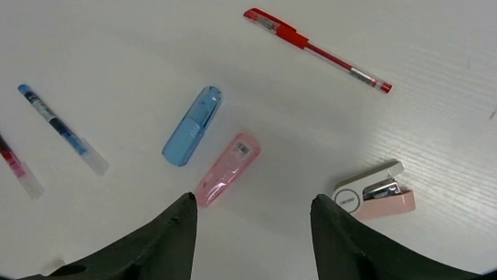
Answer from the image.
### If the photo were flipped upside down, which of the pink stapler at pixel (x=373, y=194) or the blue eraser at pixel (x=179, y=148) would end up nearer the top edge?
The pink stapler.

### Suppose something hits the pink stapler on the side opposite the blue eraser. Does the pink stapler move right or left in the image?
Left.

### As seen from the camera, a string stretched from the pink stapler to the gripper would run in which direction, left or right?
Left.

